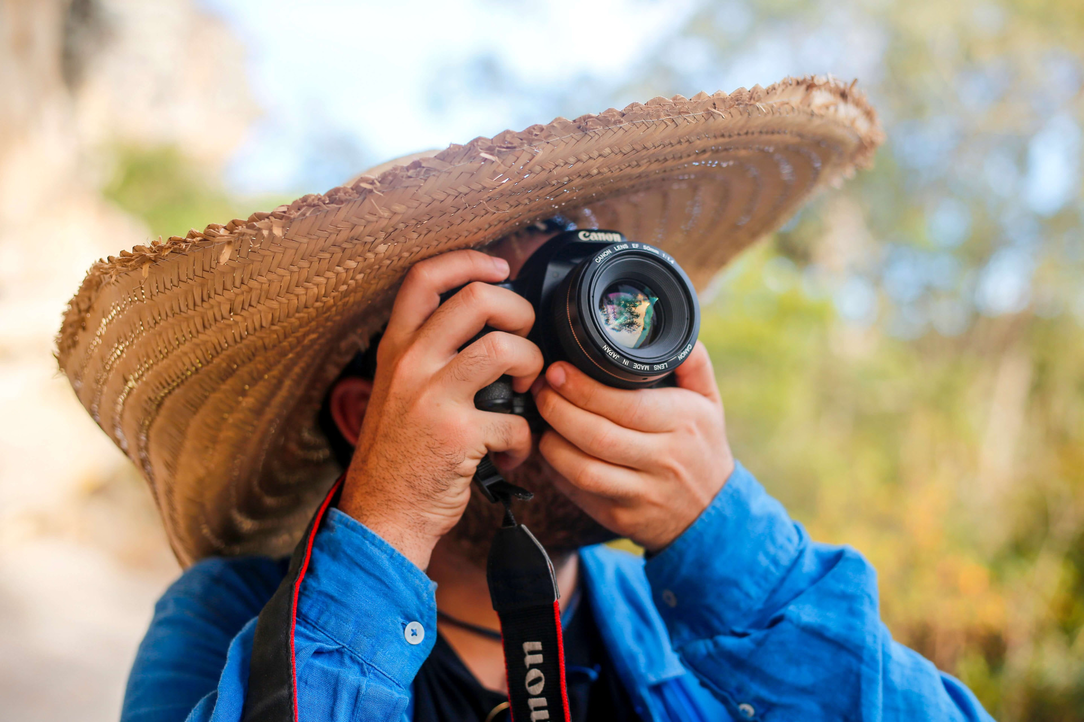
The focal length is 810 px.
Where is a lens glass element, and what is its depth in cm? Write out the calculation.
Pixel: (629, 314)
Edges: (618, 281), (639, 347)
Span in the image = sqrt((639 - 618)^2 + (347 - 281)^2) = 69 px
True span ≈ 4.1 cm
Distance = focal length * true span / span in the image = 810 * 4.1 / 69 = 48.1 cm
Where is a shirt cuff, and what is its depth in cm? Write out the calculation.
Pixel: (368, 598)
Edges: (321, 526), (419, 667)
Span in the image = sqrt((419 - 321)^2 + (667 - 526)^2) = 172 px
True span ≈ 9.1 cm
Distance = focal length * true span / span in the image = 810 * 9.1 / 172 = 42.9 cm
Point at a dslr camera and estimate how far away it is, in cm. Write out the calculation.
Pixel: (603, 314)
Edges: (475, 396), (687, 280)
Span in the image = sqrt((687 - 475)^2 + (396 - 280)^2) = 242 px
True span ≈ 13.9 cm
Distance = focal length * true span / span in the image = 810 * 13.9 / 242 = 46.5 cm
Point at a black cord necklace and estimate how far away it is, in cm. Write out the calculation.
Pixel: (470, 627)
Edges: (437, 615), (501, 638)
Span in the image = sqrt((501 - 437)^2 + (638 - 615)^2) = 68 px
True span ≈ 4.7 cm
Distance = focal length * true span / span in the image = 810 * 4.7 / 68 = 56.0 cm
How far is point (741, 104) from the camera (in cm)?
44.1
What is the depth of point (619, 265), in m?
0.460
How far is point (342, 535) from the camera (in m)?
0.435
